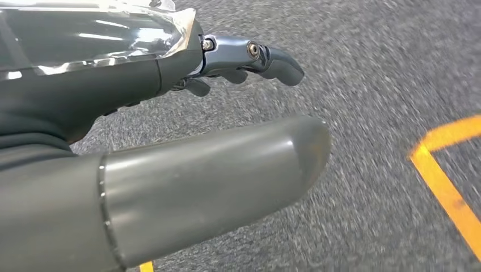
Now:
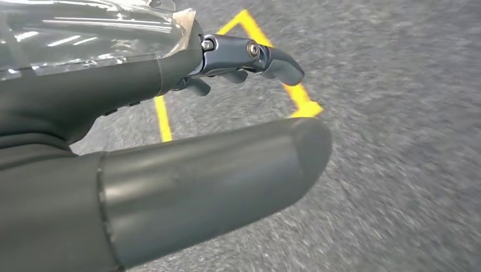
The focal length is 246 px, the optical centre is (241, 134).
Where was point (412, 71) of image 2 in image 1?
[334, 88]
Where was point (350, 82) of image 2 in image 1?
[288, 89]
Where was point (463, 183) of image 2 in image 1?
[356, 179]
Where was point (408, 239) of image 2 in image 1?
[316, 219]
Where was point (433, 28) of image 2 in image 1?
[352, 55]
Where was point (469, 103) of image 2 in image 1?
[367, 120]
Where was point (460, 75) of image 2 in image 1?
[365, 97]
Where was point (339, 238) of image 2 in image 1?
[268, 218]
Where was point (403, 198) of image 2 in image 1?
[316, 189]
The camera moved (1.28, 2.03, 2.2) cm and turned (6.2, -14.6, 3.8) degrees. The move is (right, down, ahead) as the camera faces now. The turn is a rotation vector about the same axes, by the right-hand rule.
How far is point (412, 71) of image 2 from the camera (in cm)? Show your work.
Match in image 1: (334, 88)
Lens distortion: small
Corrected for the turn = (334, 88) rotated by (-6.2, 14.6, -3.8) degrees = (410, 102)
Disparity in y = 102 - 71 = 31 px
Pixels from centre = 102 - 134 = -32 px
Depth = (focal length × move down - pixels from centre × move ahead) / disparity = (246 × 2.03 - (-32) × 2.2) / 31 = (499.38 - (-70.4)) / 31 = 569.78 / 31 = 18.4 cm
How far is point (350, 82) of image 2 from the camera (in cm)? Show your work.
Match in image 1: (288, 89)
Lens distortion: small
Corrected for the turn = (288, 89) rotated by (-6.2, 14.6, -3.8) degrees = (354, 108)
Disparity in y = 108 - 82 = 26 px
Pixels from centre = 108 - 134 = -26 px
Depth = (focal length × move down - pixels from centre × move ahead) / disparity = (246 × 2.03 - (-26) × 2.2) / 26 = (499.38 - (-57.2)) / 26 = 556.58 / 26 = 21.4 cm
